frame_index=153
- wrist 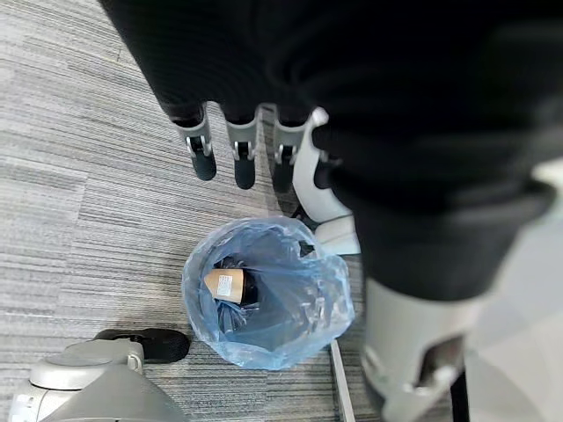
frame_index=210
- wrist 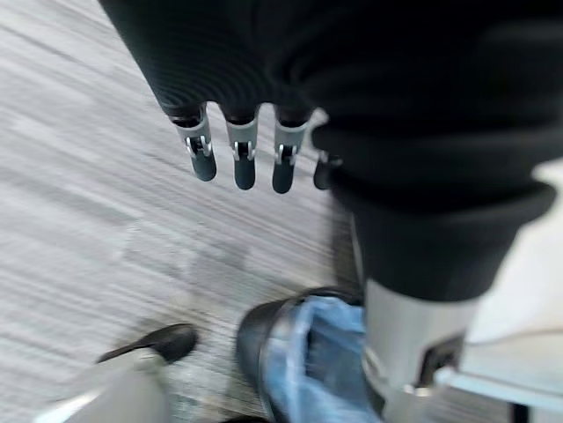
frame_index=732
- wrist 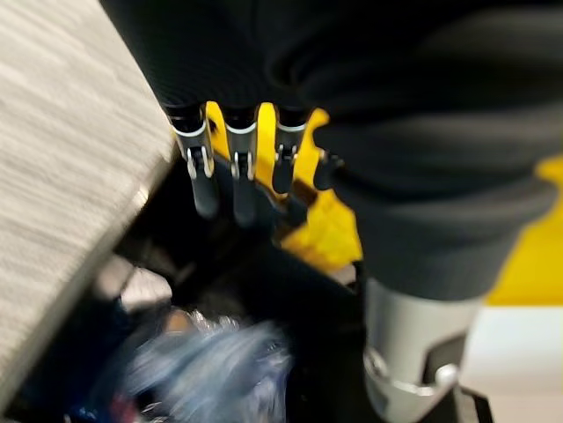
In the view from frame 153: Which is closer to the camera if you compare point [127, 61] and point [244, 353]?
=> point [244, 353]
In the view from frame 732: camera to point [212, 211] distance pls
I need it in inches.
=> 6.6
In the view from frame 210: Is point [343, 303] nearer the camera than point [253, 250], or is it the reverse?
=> point [343, 303]
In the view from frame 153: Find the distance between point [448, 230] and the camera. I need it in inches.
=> 2.0
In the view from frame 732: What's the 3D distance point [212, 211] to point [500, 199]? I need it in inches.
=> 5.6
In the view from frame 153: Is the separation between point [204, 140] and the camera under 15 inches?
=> Yes.
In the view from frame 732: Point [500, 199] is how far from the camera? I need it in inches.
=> 2.3
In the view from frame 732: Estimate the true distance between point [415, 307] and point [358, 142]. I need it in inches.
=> 2.2
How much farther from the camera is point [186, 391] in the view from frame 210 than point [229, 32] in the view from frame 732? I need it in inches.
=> 17.5
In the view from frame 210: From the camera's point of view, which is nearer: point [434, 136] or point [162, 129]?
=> point [434, 136]
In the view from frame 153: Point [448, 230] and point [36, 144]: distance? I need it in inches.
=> 31.7
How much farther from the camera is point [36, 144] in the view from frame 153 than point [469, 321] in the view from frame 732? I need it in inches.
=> 19.7
